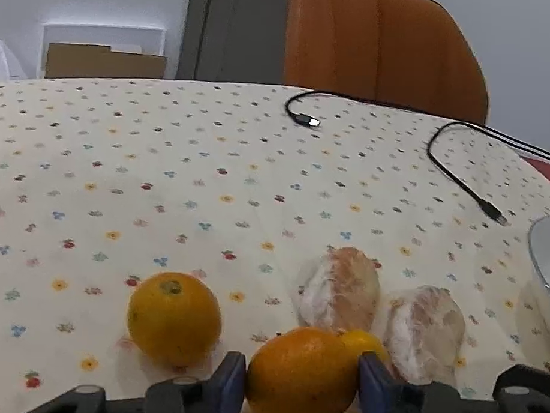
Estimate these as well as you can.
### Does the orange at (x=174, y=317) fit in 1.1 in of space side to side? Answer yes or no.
No

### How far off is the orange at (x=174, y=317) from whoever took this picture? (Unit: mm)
165 mm

